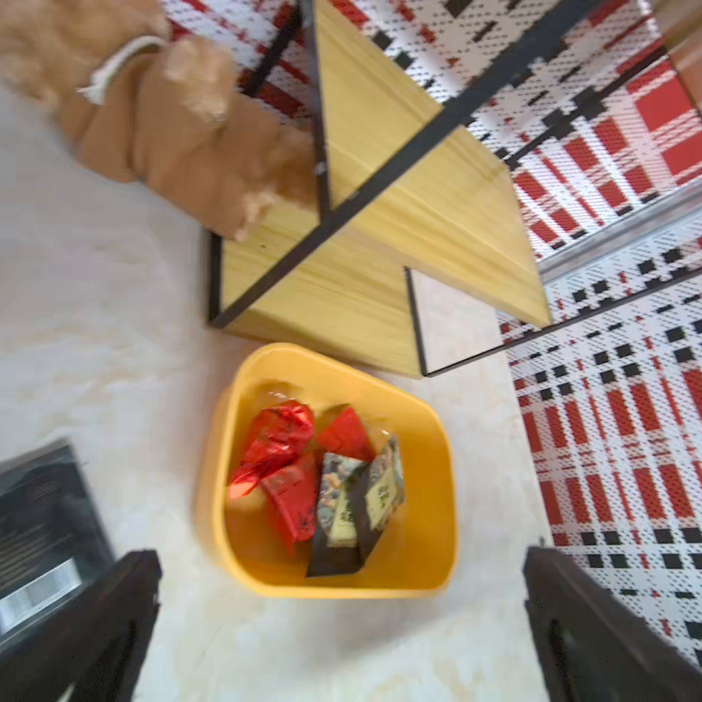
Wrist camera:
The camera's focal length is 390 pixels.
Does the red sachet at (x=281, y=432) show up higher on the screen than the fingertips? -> yes
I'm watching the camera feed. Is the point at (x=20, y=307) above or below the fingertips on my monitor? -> above
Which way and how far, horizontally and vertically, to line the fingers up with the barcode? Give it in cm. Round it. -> left by 16 cm, then down by 13 cm
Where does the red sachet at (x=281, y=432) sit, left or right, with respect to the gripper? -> left
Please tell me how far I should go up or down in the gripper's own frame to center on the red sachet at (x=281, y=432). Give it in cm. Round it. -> down by 10 cm
